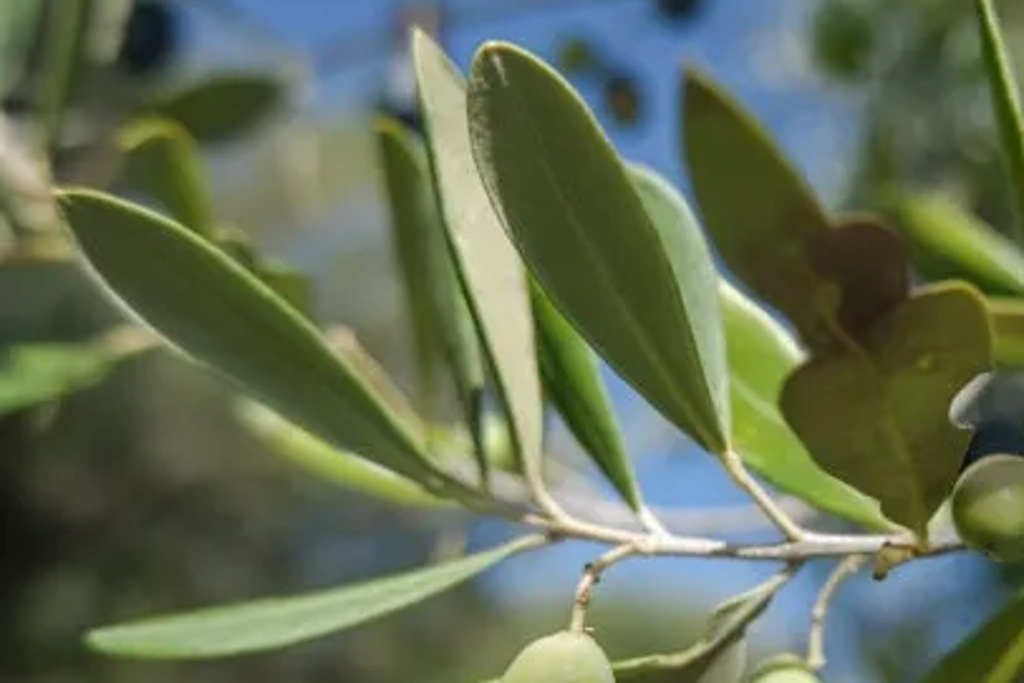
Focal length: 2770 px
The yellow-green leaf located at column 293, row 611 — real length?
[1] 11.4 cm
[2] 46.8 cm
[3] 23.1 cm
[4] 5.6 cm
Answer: [4]
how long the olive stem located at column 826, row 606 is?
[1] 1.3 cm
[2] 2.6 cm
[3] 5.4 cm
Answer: [1]
